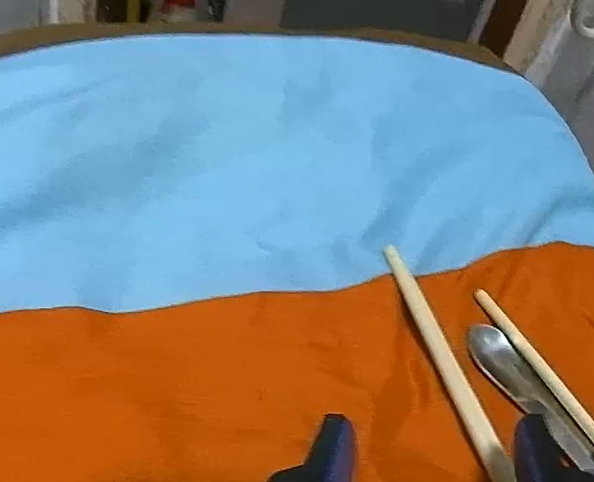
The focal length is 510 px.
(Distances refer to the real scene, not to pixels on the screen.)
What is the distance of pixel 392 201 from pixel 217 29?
0.457 ft

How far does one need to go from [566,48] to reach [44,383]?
87.6 centimetres

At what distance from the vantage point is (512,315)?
0.174m

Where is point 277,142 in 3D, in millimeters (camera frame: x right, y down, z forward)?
(-9, -41, 209)

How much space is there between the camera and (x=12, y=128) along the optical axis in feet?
0.597

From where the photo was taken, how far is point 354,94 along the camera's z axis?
23.7 centimetres

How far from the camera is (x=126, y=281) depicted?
15.8cm

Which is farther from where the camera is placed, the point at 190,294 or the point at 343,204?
the point at 343,204

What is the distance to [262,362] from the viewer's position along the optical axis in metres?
0.146

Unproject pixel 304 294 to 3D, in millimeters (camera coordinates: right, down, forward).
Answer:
(2, 18, 167)

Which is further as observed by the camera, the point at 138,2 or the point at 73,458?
the point at 138,2

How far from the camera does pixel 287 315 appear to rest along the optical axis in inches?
6.26

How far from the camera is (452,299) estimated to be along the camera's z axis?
0.176 m

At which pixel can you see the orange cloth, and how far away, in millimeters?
(115, 402), 130 millimeters

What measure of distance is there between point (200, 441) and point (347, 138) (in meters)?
0.143

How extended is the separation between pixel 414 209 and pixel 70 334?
13.8cm

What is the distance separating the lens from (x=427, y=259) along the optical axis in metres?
0.188
